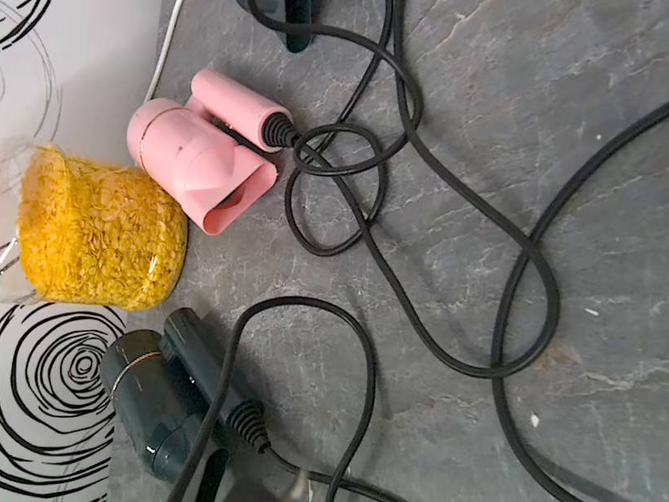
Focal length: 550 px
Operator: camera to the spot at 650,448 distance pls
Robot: Looks like 23.0 centimetres.
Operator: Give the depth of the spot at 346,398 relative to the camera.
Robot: That's 34.8 centimetres.
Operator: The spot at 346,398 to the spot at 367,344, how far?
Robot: I'd say 3.7 centimetres.
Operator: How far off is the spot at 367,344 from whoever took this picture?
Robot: Close to 33.8 centimetres.
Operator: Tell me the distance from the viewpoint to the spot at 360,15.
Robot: Approximately 37.8 centimetres.
